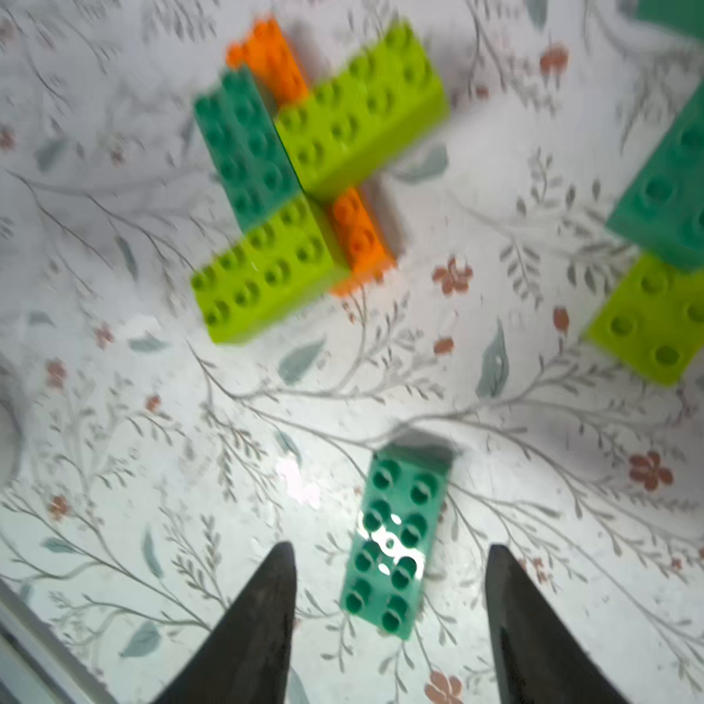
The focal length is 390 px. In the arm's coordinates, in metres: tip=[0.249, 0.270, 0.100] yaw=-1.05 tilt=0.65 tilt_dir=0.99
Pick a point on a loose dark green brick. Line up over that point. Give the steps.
Loose dark green brick: at (395, 536)
Where the gripper would land: (446, 499)
Offset right in the picture ≈ -0.021 m
Offset up in the picture ≈ -0.016 m
Picture right, in the arm's axes = (cos(yaw), sin(yaw)) = (cos(-1.05), sin(-1.05)) = (0.498, -0.867)
Picture up, in the arm's axes = (-sin(yaw), cos(yaw)) = (0.867, 0.498)
Move = offset right × picture right + offset up × picture up = -0.021 × (0.498, -0.867) + (-0.016) × (0.867, 0.498) = (-0.024, 0.010) m
Target = tip + move = (0.249, 0.270) + (-0.024, 0.010) = (0.225, 0.280) m
Distance to move = √((-0.024)² + 0.010²) = 0.026 m
Lined up already (within 0.02 m)? 0.026 ≥ 0.02, so no
